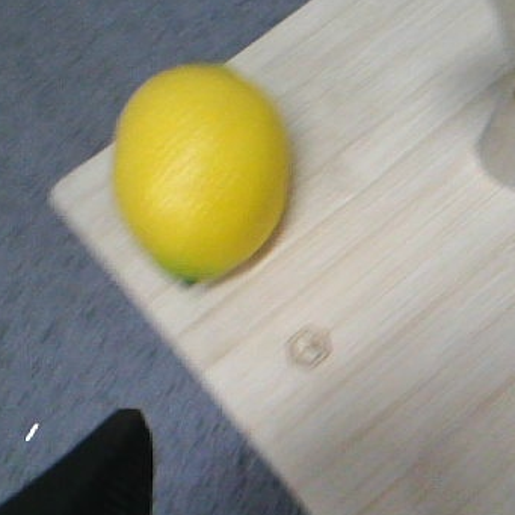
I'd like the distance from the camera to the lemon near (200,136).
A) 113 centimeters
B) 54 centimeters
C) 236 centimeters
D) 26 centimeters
D) 26 centimeters
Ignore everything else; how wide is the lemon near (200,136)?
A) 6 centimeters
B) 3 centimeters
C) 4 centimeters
A) 6 centimeters
